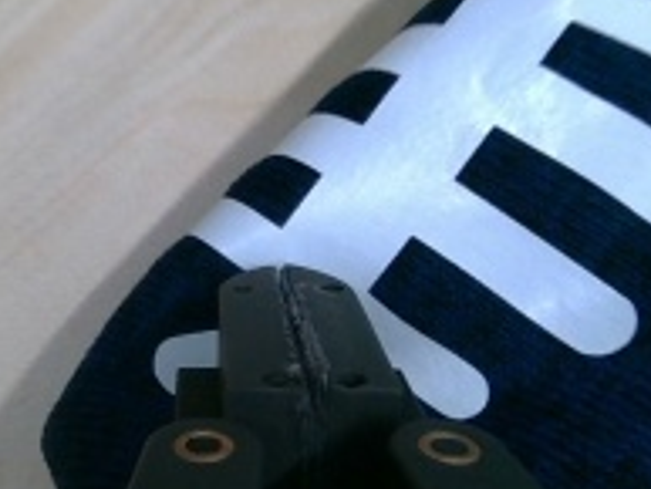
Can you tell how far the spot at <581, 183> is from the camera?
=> roughly 12.4 centimetres
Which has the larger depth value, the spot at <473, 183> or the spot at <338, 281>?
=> the spot at <473, 183>
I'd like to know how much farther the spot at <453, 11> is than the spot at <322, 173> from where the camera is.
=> roughly 2.3 centimetres
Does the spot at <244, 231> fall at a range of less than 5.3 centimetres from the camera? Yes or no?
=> no
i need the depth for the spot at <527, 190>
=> roughly 12.3 centimetres
